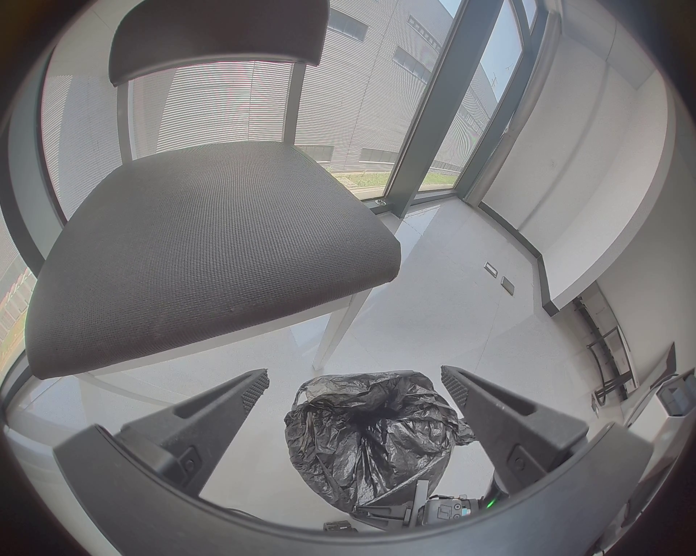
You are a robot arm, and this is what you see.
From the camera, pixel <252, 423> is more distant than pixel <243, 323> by 250mm.
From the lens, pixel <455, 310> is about 782mm away.
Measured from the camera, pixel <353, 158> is 774mm away.
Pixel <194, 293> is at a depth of 90mm.
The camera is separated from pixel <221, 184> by 160mm.
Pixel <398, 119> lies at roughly 731mm from the camera.
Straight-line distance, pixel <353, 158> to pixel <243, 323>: 896mm.
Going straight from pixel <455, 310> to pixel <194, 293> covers 915mm.
